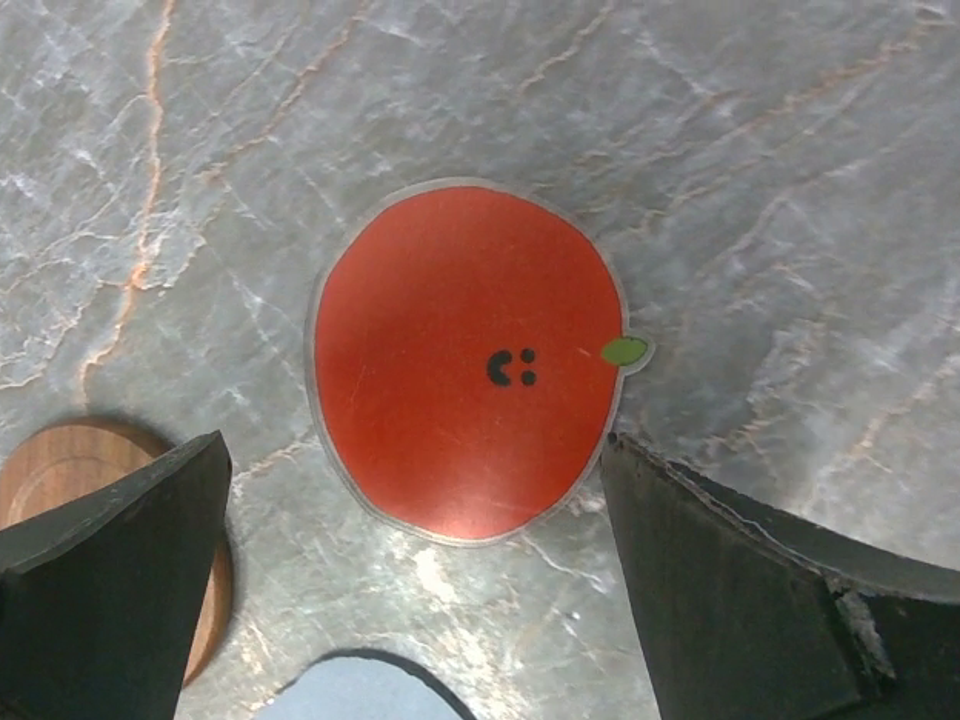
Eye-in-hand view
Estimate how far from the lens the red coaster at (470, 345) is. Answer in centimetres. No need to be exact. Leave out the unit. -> 15
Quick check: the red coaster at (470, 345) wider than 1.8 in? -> yes
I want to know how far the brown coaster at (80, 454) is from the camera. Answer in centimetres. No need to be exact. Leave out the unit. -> 20
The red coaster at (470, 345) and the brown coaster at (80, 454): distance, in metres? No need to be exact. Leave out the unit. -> 0.12
